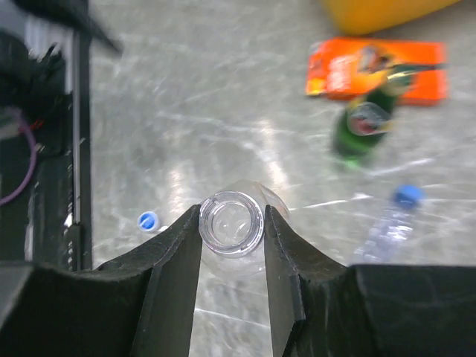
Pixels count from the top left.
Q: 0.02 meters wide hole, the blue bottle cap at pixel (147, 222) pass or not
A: No.
